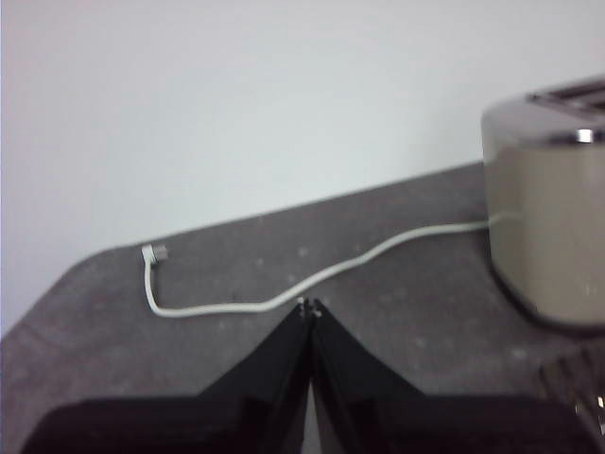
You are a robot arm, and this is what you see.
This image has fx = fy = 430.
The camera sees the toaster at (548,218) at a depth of 316 mm.
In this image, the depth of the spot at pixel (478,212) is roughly 602 mm.
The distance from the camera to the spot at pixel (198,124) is 724 mm.
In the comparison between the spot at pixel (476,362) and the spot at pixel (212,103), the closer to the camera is the spot at pixel (476,362).
